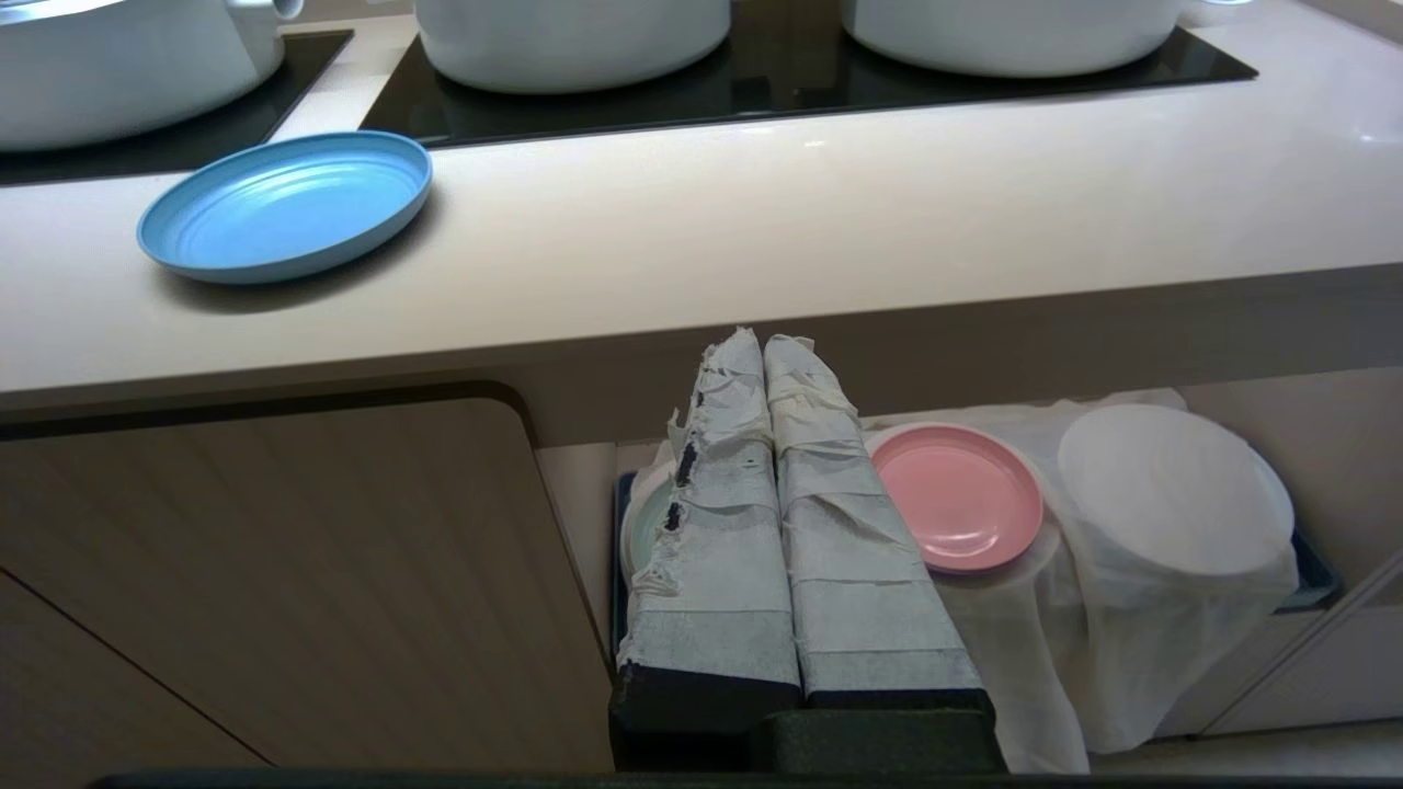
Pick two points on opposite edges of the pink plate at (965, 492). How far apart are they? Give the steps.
True size ≈ 18.9 cm
Opposite edges: (931, 423), (1002, 565)
Size in the image = √((1002 − 931)² + (565 − 423)²) = 159 px
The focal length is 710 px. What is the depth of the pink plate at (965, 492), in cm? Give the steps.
Distance from the camera = focal length × true size ÷ size in the image = 710 × 18.9 ÷ 159 = 84.4 cm
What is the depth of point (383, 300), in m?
0.442
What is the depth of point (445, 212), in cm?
52.0
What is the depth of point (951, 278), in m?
0.429
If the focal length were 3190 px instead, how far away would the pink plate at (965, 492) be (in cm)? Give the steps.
Distance from the camera = focal length × true size ÷ size in the image = 3190 × 18.9 ÷ 159 = 379.2 cm
